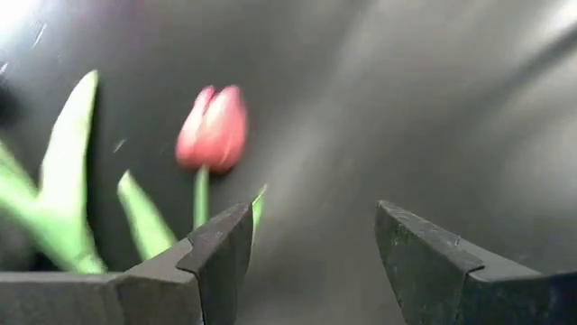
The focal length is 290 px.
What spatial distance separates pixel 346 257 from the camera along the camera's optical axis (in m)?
0.18

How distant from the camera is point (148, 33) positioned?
0.20m

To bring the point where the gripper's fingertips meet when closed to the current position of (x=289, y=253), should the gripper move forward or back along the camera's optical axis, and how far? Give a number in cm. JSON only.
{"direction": "forward", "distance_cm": 6.8}

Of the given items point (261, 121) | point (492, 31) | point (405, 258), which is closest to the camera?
point (405, 258)

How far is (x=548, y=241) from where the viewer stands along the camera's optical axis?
8.99 inches

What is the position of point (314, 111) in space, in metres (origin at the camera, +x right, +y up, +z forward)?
(0.017, 0.038, 0.210)

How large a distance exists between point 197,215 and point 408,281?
0.12 m

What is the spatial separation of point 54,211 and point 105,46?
0.358 feet

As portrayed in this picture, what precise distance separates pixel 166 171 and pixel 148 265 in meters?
0.12

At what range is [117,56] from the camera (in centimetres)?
18.7

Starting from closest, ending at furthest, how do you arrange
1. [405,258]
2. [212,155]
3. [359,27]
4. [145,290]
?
1. [145,290]
2. [405,258]
3. [212,155]
4. [359,27]

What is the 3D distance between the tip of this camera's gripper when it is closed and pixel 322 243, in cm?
8.1

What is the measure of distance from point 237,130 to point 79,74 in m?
0.11

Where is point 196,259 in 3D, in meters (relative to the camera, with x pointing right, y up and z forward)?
(-0.020, -0.020, 0.063)

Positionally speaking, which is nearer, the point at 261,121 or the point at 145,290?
the point at 145,290

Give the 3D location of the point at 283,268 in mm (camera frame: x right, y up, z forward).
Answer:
(-4, -62, 174)

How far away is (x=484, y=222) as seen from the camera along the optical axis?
219mm

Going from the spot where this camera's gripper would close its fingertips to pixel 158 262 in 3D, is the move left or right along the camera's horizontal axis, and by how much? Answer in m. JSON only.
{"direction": "left", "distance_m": 0.038}

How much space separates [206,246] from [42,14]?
212 mm

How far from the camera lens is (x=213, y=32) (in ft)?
0.69

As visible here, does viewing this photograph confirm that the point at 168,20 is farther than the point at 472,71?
No

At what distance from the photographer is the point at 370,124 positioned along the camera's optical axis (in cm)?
21.9

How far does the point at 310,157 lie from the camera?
0.20 metres

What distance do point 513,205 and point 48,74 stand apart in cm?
33.9

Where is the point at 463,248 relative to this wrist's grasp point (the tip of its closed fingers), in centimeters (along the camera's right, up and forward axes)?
(3.1, -0.1, -4.1)

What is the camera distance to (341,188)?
7.79 inches

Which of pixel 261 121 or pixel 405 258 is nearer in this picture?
pixel 405 258
